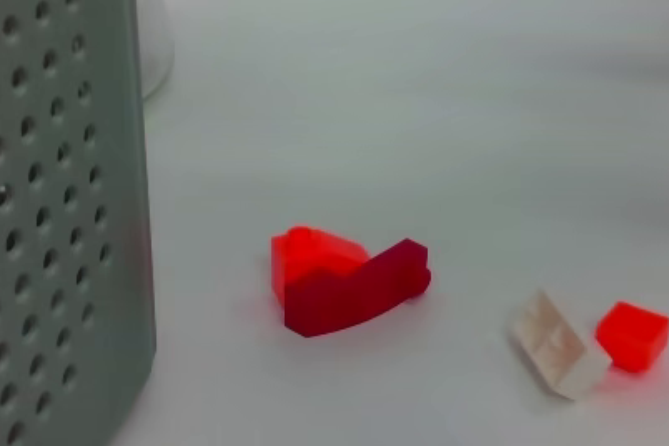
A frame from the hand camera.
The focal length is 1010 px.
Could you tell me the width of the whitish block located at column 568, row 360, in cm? 1.5 cm
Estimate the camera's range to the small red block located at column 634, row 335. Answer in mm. I'd estimate 283 mm.
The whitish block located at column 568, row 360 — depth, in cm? 27.6 cm from the camera.
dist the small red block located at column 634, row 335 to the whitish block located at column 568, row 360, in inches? Somewhere around 0.9 in.
